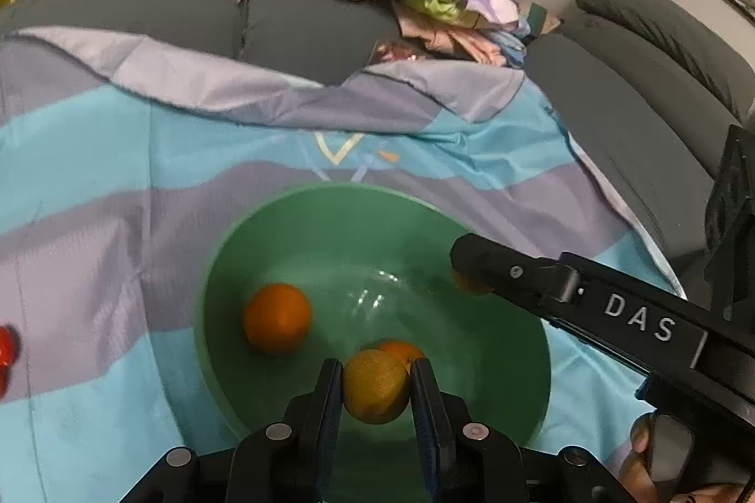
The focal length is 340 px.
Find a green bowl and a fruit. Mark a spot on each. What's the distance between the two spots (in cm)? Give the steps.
Green bowl: at (367, 253), depth: about 26.6 cm
Fruit: at (276, 320), depth: about 18.9 cm
Offset across the image: about 6.7 cm
Depth offset = 26.6 - 18.9 = 7.7 cm
Straight-line distance = sqrt(offset across the image^2 + depth offset^2) = sqrt(6.7^2 + 7.7^2) = 10.2 cm
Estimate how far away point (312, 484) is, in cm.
6.7
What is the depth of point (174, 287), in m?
0.187
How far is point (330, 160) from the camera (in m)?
0.371
